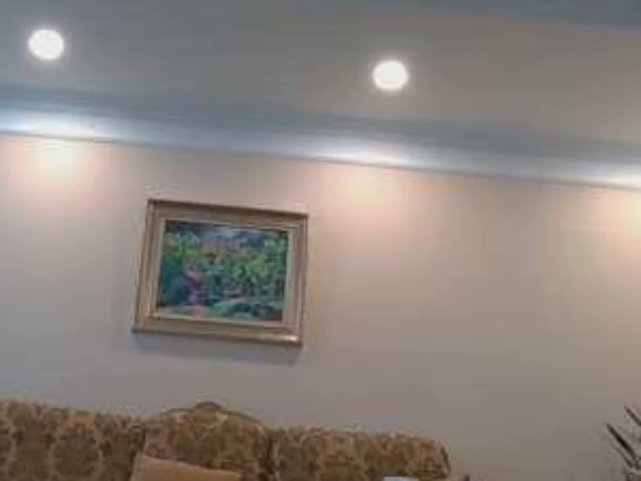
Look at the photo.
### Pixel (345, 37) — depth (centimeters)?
About 370.2 cm.

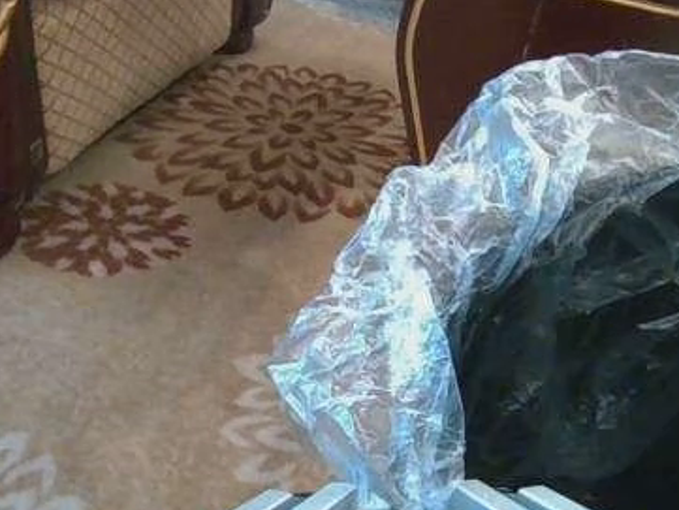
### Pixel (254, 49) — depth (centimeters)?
About 159.1 cm.

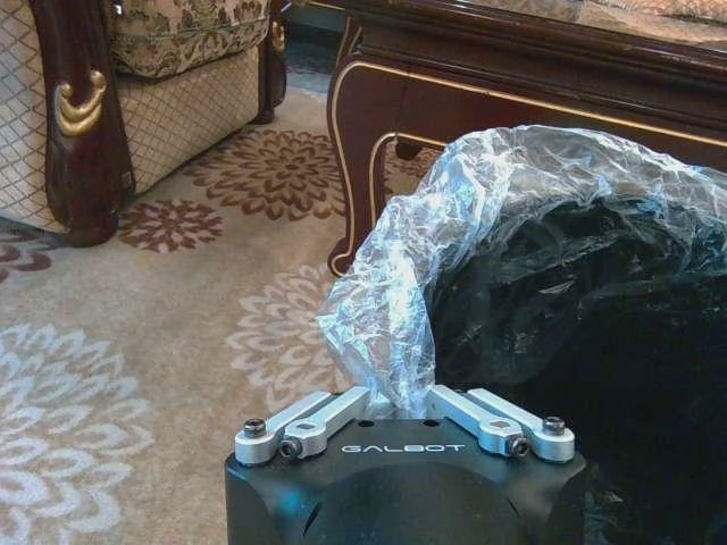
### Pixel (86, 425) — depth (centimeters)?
About 58.9 cm.

